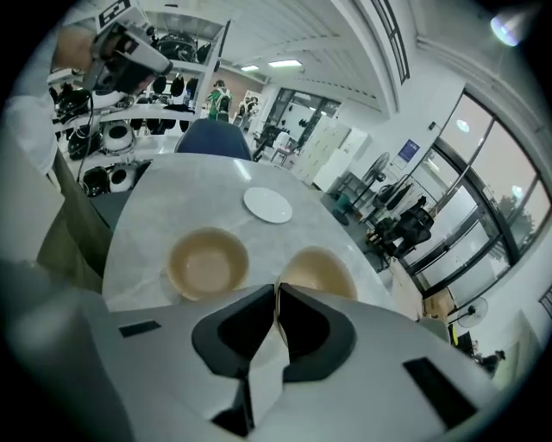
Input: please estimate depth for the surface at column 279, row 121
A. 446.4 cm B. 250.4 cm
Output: A
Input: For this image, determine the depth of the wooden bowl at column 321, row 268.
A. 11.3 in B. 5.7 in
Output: B
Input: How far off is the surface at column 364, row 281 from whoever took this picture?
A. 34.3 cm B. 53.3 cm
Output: A
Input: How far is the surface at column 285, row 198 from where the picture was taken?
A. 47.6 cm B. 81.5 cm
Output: A
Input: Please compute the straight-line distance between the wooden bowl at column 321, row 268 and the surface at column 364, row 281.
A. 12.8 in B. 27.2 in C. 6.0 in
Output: A
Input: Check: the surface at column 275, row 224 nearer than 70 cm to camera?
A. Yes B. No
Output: A
